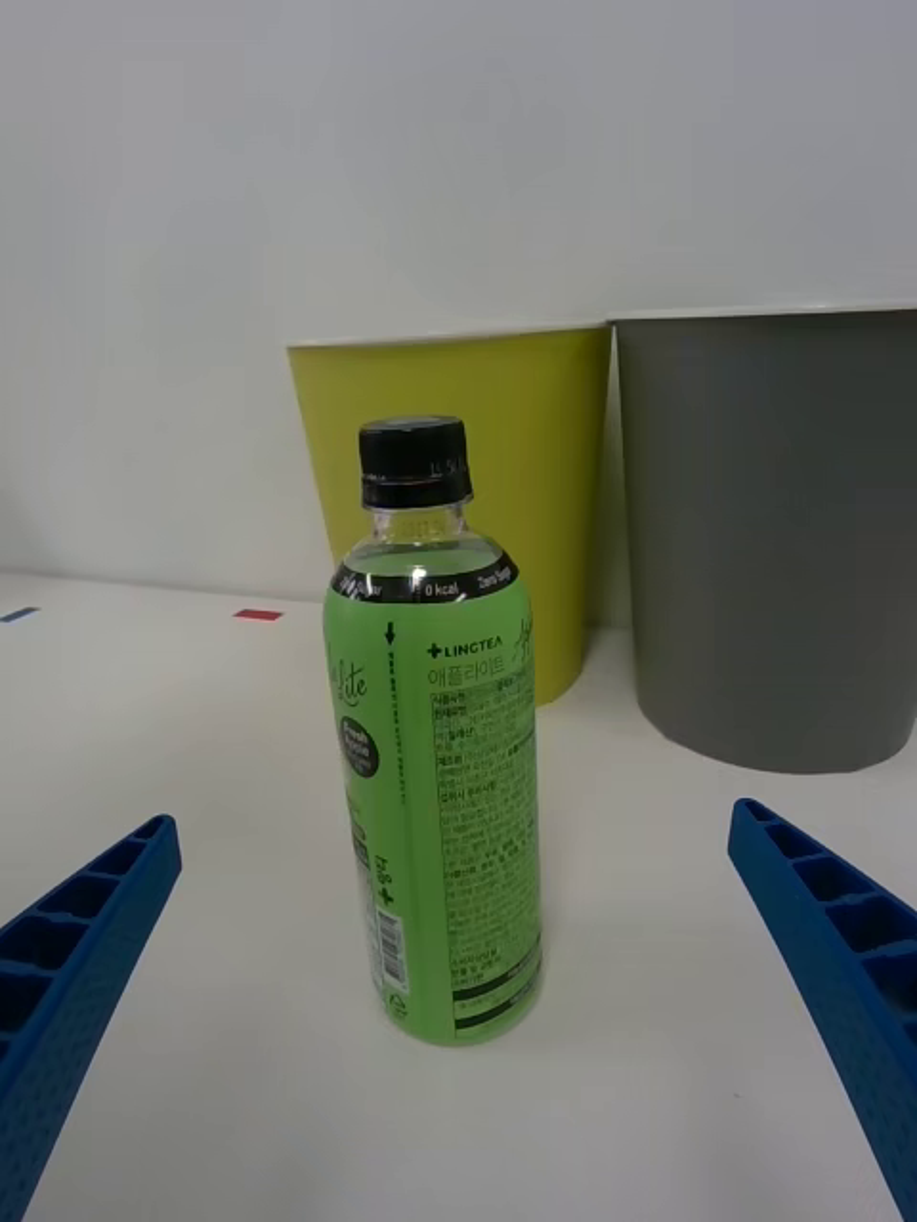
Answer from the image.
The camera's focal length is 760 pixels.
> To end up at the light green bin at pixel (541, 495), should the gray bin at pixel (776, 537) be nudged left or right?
Left
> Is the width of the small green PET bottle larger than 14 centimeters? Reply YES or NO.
NO
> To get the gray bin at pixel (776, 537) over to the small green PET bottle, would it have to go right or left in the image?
Left
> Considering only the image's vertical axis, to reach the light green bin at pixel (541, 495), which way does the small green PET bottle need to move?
Up
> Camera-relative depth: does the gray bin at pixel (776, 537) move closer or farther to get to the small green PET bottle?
Closer
